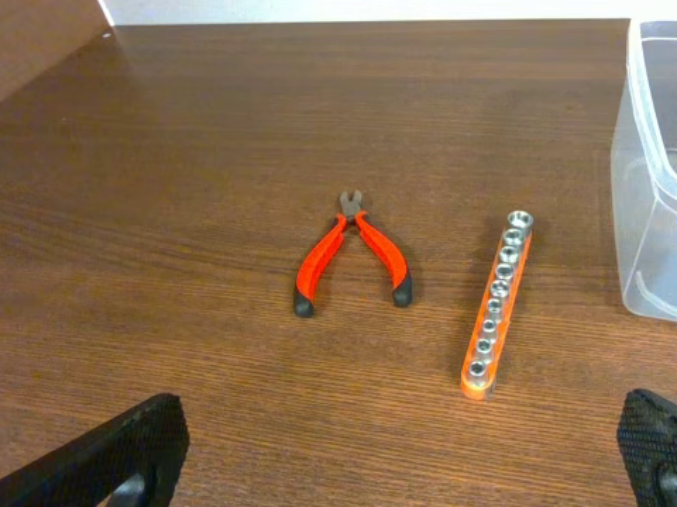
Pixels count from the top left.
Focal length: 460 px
Rotate this picture by 180°. Which side is the pliers near (353, 217) on relative to the orange socket rail near (476, 387), left or right?
right
If pixel rows were numbered from the bottom of the photo upward, which of the pliers near (353, 217) or the orange socket rail near (476, 387) would sit on a higher-numbered row?
the pliers
For an observer opposite the camera and looking at it, does the orange socket rail near (476, 387) appear to the left of the pliers near (353, 217)?
yes
If the photo is revealed on screen with an upward wipe, which of the orange socket rail near (476, 387) or the pliers near (353, 217) shows up first?
the orange socket rail
